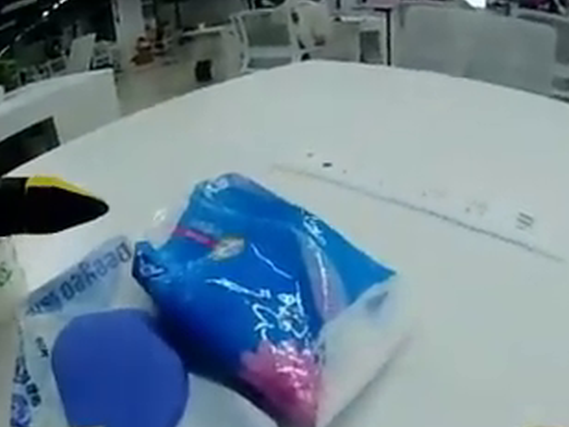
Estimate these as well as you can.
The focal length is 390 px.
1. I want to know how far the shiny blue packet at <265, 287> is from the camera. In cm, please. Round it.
17 cm
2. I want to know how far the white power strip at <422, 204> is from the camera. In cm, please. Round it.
32 cm
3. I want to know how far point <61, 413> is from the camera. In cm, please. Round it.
16 cm
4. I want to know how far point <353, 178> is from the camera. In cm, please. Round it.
37 cm
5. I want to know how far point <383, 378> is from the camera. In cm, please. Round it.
18 cm
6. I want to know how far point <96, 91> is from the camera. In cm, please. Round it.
181 cm
